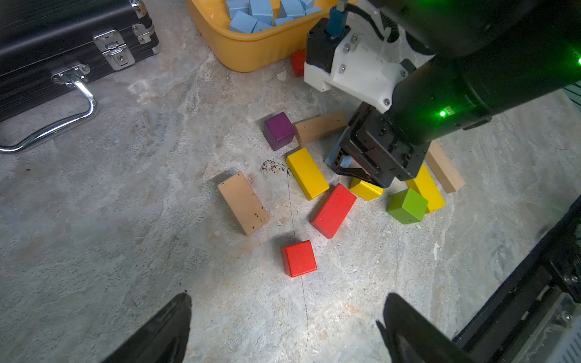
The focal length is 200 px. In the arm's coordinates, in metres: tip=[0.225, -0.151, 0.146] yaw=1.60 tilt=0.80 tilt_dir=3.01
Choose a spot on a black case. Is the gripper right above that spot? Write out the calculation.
Black case: pixel (49, 31)
Where the gripper would land: (266, 274)
Offset right in the picture: about -0.216 m
Offset up in the picture: about 0.209 m
Picture right, in the arm's axes = (cos(yaw), sin(yaw)) = (cos(1.60), sin(1.60)) = (-0.029, 1.000)
Picture up, in the arm's axes = (-sin(yaw), cos(yaw)) = (-1.000, -0.029)
Move = offset right * picture right + offset up * picture up = -0.216 * (-0.029, 1.000) + 0.209 * (-1.000, -0.029) = (-0.203, -0.222) m
Target = tip + move = (0.225, -0.151) + (-0.203, -0.222) = (0.022, -0.373) m
Distance to move = sqrt((-0.203)^2 + (-0.222)^2) = 0.301 m
Lined up (within 0.02 m)? 0.301 >= 0.02, so no
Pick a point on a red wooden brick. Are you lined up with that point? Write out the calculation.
Red wooden brick: pixel (331, 216)
Where the gripper would land: (266, 274)
Offset right in the picture: about 0.076 m
Offset up in the picture: about 0.061 m
Picture right, in the arm's axes = (cos(yaw), sin(yaw)) = (cos(1.60), sin(1.60)) = (-0.029, 1.000)
Picture up, in the arm's axes = (-sin(yaw), cos(yaw)) = (-1.000, -0.029)
Move = offset right * picture right + offset up * picture up = 0.076 * (-0.029, 1.000) + 0.061 * (-1.000, -0.029) = (-0.063, 0.074) m
Target = tip + move = (0.225, -0.151) + (-0.063, 0.074) = (0.162, -0.077) m
Distance to move = sqrt((-0.063)^2 + 0.074^2) = 0.097 m
Lined up (within 0.02 m)? 0.097 >= 0.02, so no
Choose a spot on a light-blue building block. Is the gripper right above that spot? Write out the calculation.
Light-blue building block: pixel (243, 24)
Where the gripper would land: (266, 274)
Offset right in the picture: about -0.043 m
Offset up in the picture: about 0.303 m
Picture right, in the arm's axes = (cos(yaw), sin(yaw)) = (cos(1.60), sin(1.60)) = (-0.029, 1.000)
Picture up, in the arm's axes = (-sin(yaw), cos(yaw)) = (-1.000, -0.029)
Move = offset right * picture right + offset up * picture up = -0.043 * (-0.029, 1.000) + 0.303 * (-1.000, -0.029) = (-0.302, -0.052) m
Target = tip + move = (0.225, -0.151) + (-0.302, -0.052) = (-0.077, -0.203) m
Distance to move = sqrt((-0.302)^2 + (-0.052)^2) = 0.306 m
Lined up (within 0.02 m)? 0.306 >= 0.02, so no
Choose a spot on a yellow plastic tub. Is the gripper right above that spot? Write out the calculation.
Yellow plastic tub: pixel (245, 52)
Where the gripper would land: (266, 274)
Offset right in the picture: about -0.037 m
Offset up in the picture: about 0.248 m
Picture right, in the arm's axes = (cos(yaw), sin(yaw)) = (cos(1.60), sin(1.60)) = (-0.029, 1.000)
Picture up, in the arm's axes = (-sin(yaw), cos(yaw)) = (-1.000, -0.029)
Move = offset right * picture right + offset up * picture up = -0.037 * (-0.029, 1.000) + 0.248 * (-1.000, -0.029) = (-0.247, -0.044) m
Target = tip + move = (0.225, -0.151) + (-0.247, -0.044) = (-0.022, -0.195) m
Distance to move = sqrt((-0.247)^2 + (-0.044)^2) = 0.251 m
Lined up (within 0.02 m)? 0.251 >= 0.02, so no
